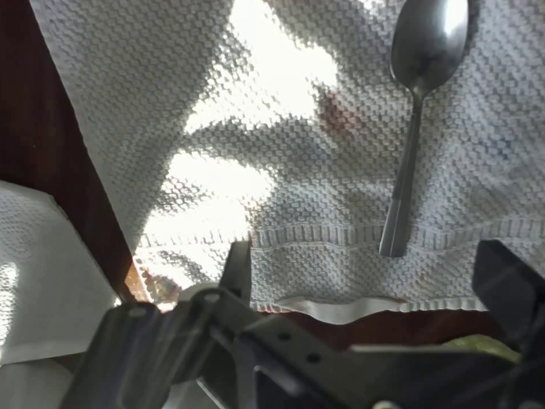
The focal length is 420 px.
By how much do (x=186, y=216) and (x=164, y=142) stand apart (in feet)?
0.175

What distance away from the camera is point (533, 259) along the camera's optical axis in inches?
10.16

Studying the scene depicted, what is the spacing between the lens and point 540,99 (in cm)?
20.6

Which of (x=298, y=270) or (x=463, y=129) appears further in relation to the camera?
(x=298, y=270)

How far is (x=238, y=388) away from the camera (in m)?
0.101

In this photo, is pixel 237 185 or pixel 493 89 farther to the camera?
pixel 237 185

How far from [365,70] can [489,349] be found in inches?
8.74

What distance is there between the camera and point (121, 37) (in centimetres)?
22.3

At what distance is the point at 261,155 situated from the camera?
0.820 ft

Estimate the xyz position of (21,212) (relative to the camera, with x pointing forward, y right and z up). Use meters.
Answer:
(0.296, -0.175, -0.006)

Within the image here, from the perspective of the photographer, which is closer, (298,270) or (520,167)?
(520,167)

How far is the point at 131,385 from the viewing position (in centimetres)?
8.4

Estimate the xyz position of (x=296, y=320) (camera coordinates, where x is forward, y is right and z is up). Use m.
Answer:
(0.321, 0.019, -0.090)

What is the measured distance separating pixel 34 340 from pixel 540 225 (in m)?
0.413

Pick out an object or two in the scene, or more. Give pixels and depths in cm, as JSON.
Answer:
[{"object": "silver spoon", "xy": [424, 62], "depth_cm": 20.3}, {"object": "white textured paper towel", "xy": [511, 147], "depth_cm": 22.2}]

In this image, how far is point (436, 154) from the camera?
23.4 cm

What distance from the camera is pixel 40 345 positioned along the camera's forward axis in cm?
38.4

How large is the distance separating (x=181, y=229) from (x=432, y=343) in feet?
0.679
